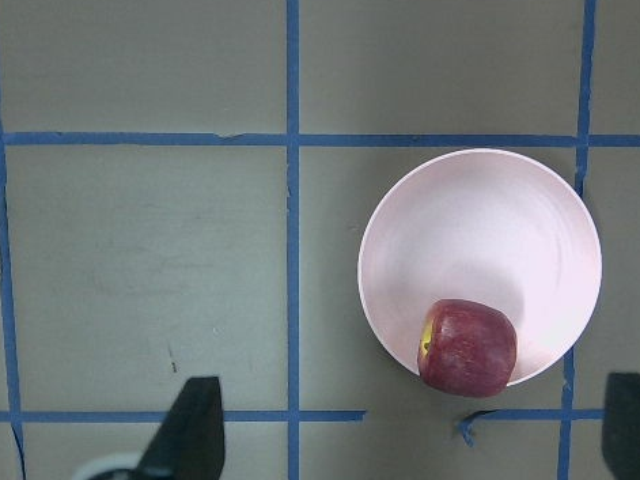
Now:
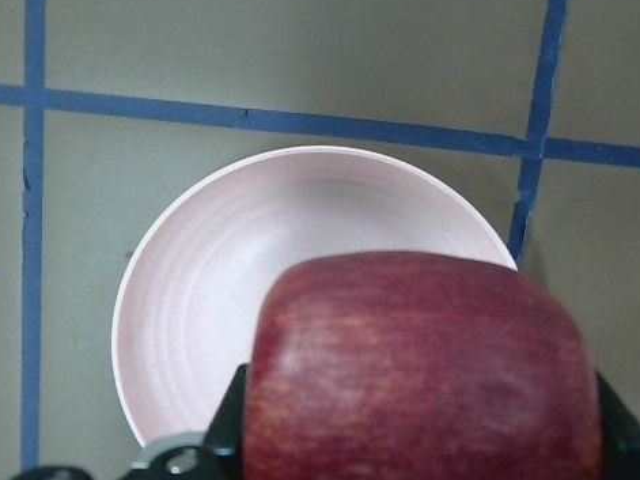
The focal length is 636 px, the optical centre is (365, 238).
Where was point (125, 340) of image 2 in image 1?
[362, 275]
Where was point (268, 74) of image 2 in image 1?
[428, 114]
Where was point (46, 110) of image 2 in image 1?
[300, 147]
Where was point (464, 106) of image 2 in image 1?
[540, 121]
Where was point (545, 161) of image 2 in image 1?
[589, 148]
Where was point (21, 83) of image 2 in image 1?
[284, 132]
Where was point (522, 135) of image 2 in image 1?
[575, 134]
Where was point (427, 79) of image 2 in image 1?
[518, 108]
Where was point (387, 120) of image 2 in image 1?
[498, 133]
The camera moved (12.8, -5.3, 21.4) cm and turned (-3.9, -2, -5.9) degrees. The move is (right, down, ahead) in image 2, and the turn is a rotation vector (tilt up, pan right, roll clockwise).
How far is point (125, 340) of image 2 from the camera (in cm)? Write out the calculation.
Same point in image 1: (362, 275)
Lens distortion: small
Corrected for the turn = (362, 275) rotated by (3.9, 2, 5.9) degrees = (383, 232)
Parallax in x = 383 − 125 = 258 px
Pixels from centre = 383 − 365 = 18 px
Depth = (focal length × move right − pixels from centre × move ahead) / parallax = (636 × 12.8 − 18 × 21.4) / 258 = (8140.8 − 385.2) / 258 = 7755.6 / 258 = 30.1 cm
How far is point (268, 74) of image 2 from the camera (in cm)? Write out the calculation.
Same point in image 1: (428, 114)
Lens distortion: small
Corrected for the turn = (428, 114) rotated by (3.9, 2, 5.9) degrees = (467, 76)
Parallax in x = 467 − 268 = 199 px
Pixels from centre = 467 − 365 = 102 px
Depth = (focal length × move right − pixels from centre × move ahead) / parallax = (636 × 12.8 − 102 × 21.4) / 199 = (8140.8 − 2182.8) / 199 = 5958 / 199 = 29.9 cm
